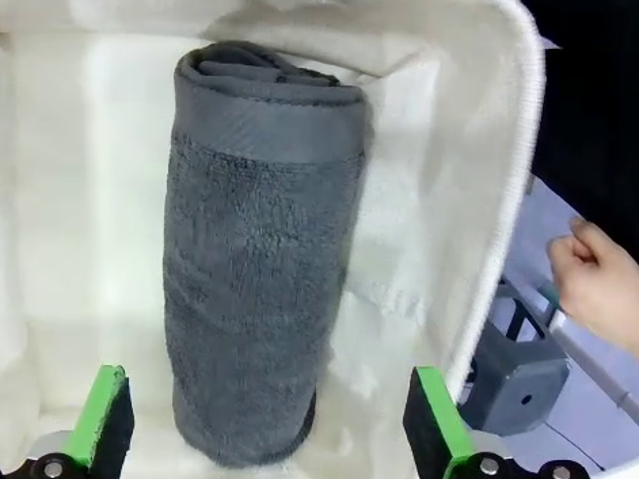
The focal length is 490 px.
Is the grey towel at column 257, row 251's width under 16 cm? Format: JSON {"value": true}
